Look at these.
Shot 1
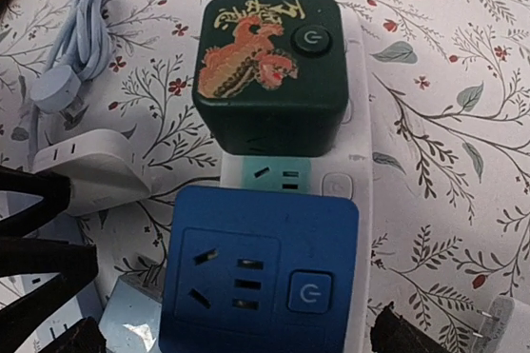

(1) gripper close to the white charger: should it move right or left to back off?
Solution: left
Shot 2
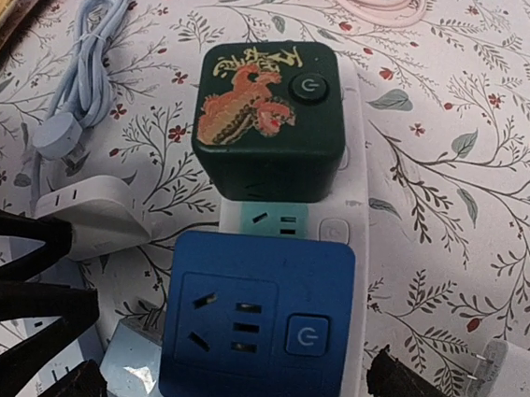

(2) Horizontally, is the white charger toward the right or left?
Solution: right
